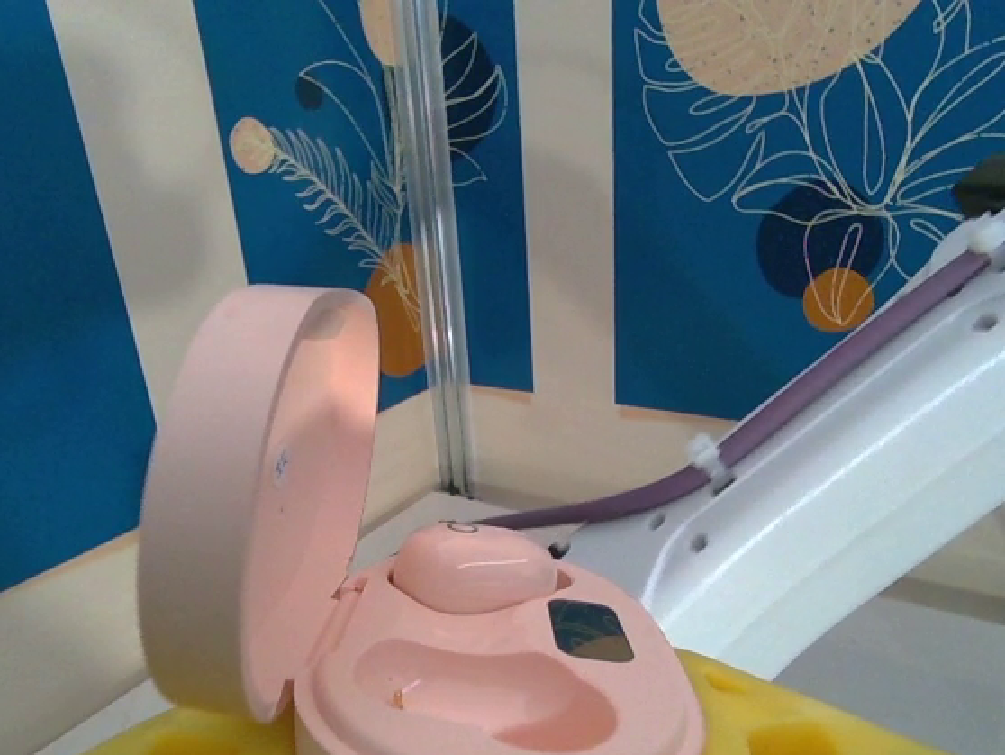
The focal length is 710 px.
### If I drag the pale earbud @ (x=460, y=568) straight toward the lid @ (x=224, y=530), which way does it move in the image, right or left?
Left.

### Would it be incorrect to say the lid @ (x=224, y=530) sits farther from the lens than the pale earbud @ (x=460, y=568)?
Yes.

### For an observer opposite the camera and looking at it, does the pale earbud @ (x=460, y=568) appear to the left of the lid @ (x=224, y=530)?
Yes.

